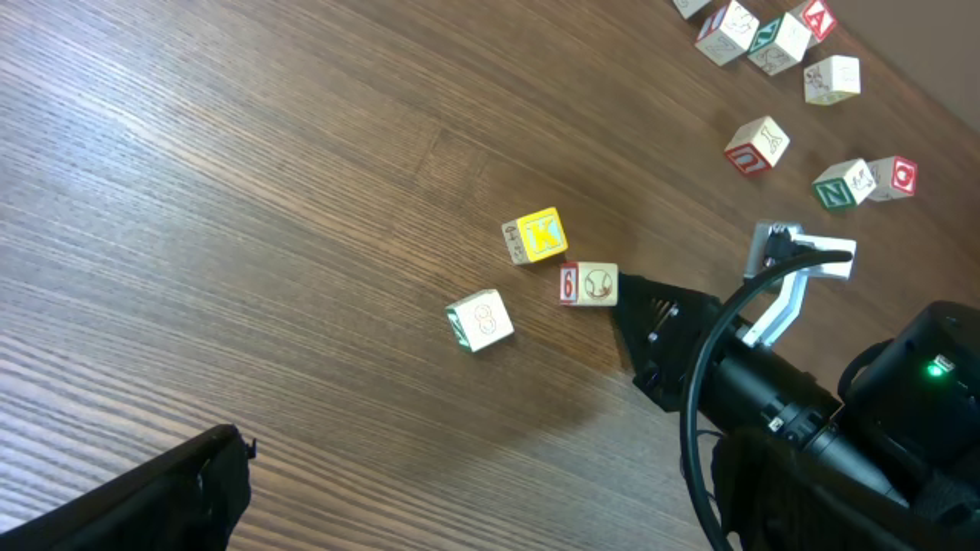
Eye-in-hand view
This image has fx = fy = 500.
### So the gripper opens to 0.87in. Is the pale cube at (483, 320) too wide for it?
yes

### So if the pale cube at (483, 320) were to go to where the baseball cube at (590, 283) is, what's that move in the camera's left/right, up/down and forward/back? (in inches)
right 2.8in, up 0.9in, forward 1.0in

